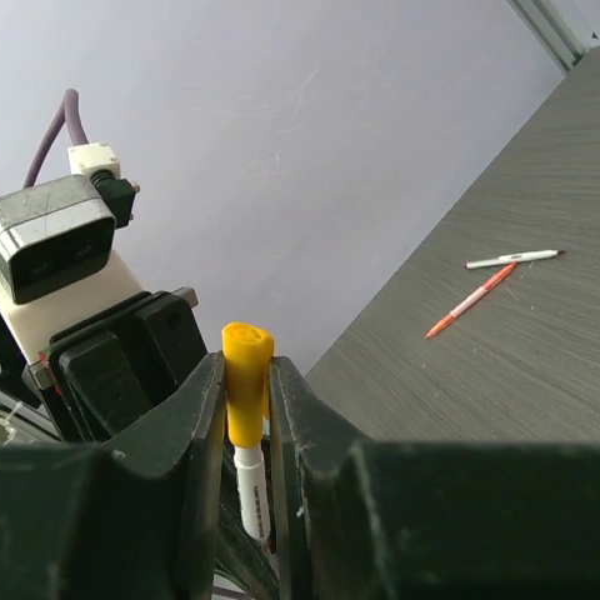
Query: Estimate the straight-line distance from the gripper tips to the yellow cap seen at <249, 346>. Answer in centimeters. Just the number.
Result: 1.5
